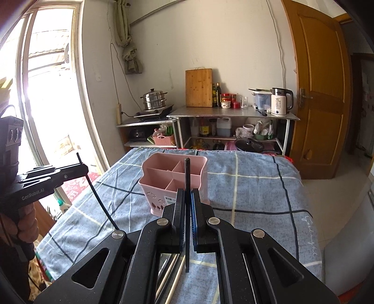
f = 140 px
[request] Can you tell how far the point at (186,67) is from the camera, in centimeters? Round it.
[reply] 141 cm
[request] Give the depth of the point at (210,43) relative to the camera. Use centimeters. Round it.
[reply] 119 cm
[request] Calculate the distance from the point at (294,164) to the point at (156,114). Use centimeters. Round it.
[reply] 151 cm
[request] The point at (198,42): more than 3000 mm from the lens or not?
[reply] no
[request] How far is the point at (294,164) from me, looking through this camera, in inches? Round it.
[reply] 47 in
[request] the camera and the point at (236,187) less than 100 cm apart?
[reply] yes
